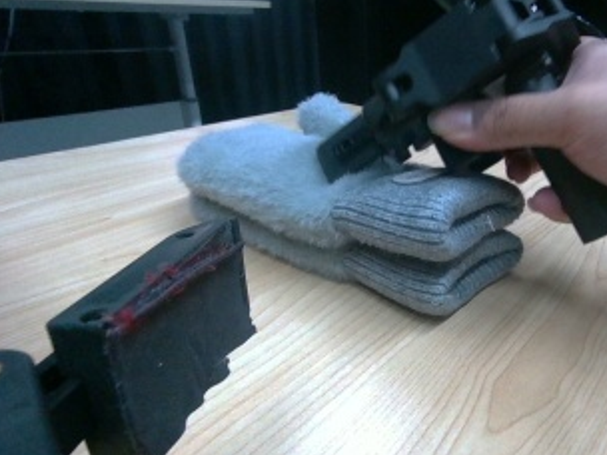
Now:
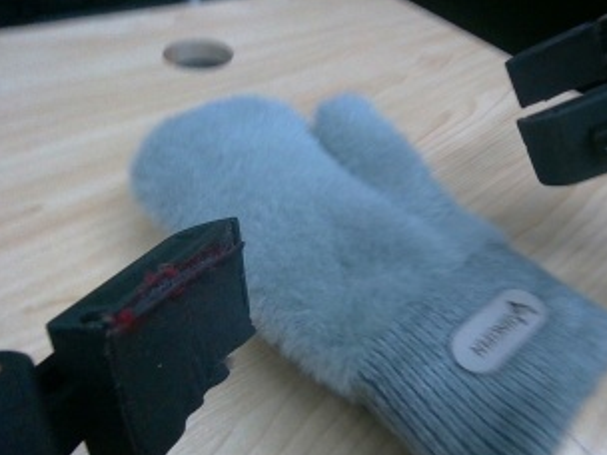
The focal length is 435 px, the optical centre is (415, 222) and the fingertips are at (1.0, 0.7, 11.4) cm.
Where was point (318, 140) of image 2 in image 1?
[306, 131]
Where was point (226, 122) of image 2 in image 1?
[243, 129]
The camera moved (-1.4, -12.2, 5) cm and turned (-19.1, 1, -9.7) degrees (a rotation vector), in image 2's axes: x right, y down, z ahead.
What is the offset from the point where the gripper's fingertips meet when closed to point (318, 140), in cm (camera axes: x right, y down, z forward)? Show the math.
In image 1: (306, 131)
Lens distortion: small
With the camera's turn undone = (306, 131) rotated by (19.1, -1, 9.7) degrees = (314, -61)
Disparity in y = -61 - 140 = -201 px
Pixels from centre = -61 - 222 = -283 px
Depth = (focal length * move down - pixels from centre * move ahead) / disparity = (435 * (-12.2) - (-283) * 5) / (-201) = (-5307 - (-1415)) / (-201) = -3892 / (-201) = 19.4 cm
Right of the camera = (x - centre x) * depth / focal length = (318 - 415) * 19.4 / 435 = -4.3 cm
Down from the camera = (y - centre y) * depth / focal length = (140 - 222) * 19.4 / 435 = -3.7 cm
From the fingertips = (right, down, depth) - fingertips = (-4.3, -3.7, 19.4) - (1.0, 0.7, 11.4) = (-5.3, -4.4, 8.0) cm
Is that point where the fingertips would close? no
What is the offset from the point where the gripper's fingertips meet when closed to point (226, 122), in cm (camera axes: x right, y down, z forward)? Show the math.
In image 1: (243, 129)
Lens distortion: small
With the camera's turn undone = (243, 129) rotated by (19.1, -1, 9.7) degrees = (241, -77)
Disparity in y = -77 - 122 = -199 px
Pixels from centre = -77 - 222 = -299 px
Depth = (focal length * move down - pixels from centre * move ahead) / disparity = (435 * (-12.2) - (-299) * 5) / (-199) = (-5307 - (-1495)) / (-199) = -3812 / (-199) = 19.2 cm
Right of the camera = (x - centre x) * depth / focal length = (226 - 415) * 19.2 / 435 = -8.3 cm
Down from the camera = (y - centre y) * depth / focal length = (122 - 222) * 19.2 / 435 = -4.4 cm
From the fingertips = (right, down, depth) - fingertips = (-8.3, -4.4, 19.2) - (1.0, 0.7, 11.4) = (-9.3, -5.1, 7.8) cm
Is that point where the fingertips would close? no
